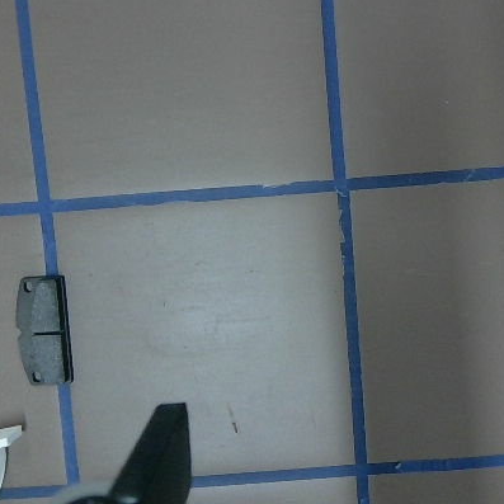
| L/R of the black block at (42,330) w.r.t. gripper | Left. |
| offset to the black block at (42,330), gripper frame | Left: 9.3 inches / down: 3.2 inches / forward: 11.9 inches. |
